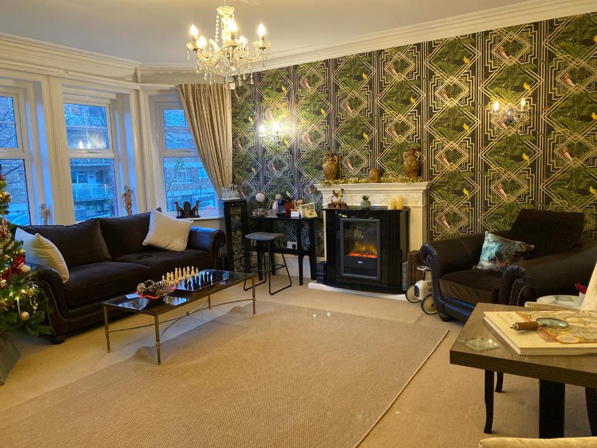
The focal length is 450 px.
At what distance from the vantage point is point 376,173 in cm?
488

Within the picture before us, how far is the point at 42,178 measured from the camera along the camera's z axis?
484cm

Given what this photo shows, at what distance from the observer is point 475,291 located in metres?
3.38

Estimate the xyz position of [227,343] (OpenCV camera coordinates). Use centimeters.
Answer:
(-54, 91, 345)

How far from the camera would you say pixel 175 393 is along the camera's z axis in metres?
2.73

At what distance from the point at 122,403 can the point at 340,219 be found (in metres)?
2.87

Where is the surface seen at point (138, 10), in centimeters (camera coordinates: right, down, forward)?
(-134, -178, 378)

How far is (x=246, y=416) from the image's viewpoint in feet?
8.02

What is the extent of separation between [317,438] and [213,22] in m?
3.62

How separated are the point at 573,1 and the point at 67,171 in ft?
16.8

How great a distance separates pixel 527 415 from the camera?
2381 mm

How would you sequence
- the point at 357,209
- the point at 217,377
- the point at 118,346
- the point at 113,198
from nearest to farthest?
the point at 217,377 < the point at 118,346 < the point at 357,209 < the point at 113,198

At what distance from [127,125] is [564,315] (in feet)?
17.0

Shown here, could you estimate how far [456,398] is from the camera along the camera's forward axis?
2.57m

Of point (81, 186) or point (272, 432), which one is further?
point (81, 186)

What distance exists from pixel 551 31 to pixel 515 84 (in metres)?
0.50

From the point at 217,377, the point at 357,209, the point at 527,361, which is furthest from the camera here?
the point at 357,209

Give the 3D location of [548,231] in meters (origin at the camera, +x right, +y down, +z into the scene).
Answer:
(2.04, 0.06, 3.70)

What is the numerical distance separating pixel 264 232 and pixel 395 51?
251cm

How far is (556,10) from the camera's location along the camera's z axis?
3.89 metres

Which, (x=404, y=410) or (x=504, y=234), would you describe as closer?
(x=404, y=410)

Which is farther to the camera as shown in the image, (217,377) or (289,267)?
(289,267)

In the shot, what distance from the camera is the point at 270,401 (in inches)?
102
